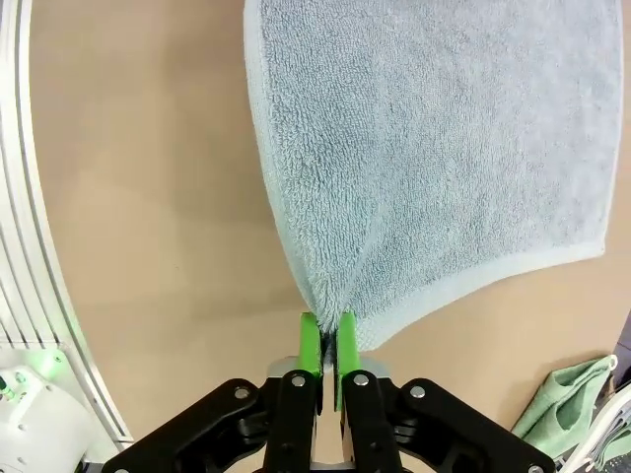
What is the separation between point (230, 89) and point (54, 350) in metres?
0.39

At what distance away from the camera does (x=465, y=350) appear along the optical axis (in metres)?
0.28

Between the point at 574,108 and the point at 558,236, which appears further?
the point at 558,236

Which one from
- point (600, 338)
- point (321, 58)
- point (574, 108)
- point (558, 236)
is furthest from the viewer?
point (600, 338)

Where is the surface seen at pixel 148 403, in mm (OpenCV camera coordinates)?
(-132, 127, 238)

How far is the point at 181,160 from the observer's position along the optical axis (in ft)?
0.60

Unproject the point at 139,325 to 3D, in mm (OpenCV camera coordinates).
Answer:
(-118, 56, 213)

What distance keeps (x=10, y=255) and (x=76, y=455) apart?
27.4 centimetres

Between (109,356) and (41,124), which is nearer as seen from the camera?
(41,124)

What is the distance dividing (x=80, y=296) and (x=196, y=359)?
0.09 meters

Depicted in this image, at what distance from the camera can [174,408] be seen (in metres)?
0.24

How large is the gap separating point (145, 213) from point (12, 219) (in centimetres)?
25.7

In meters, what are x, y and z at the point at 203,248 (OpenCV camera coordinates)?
(-0.067, 0.004, 0.203)

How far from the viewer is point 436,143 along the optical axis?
7.26 inches

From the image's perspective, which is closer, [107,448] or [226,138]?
[226,138]

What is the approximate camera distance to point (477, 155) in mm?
192

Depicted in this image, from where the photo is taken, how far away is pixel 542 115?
195 millimetres

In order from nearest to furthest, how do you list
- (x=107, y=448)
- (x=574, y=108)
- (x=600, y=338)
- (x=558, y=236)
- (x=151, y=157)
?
(x=151, y=157) < (x=574, y=108) < (x=558, y=236) < (x=600, y=338) < (x=107, y=448)

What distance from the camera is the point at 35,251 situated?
306 millimetres

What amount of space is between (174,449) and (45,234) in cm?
34.5

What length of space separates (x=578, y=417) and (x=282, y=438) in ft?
1.39

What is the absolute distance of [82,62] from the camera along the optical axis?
5.92 inches

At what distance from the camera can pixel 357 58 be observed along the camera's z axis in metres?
0.16
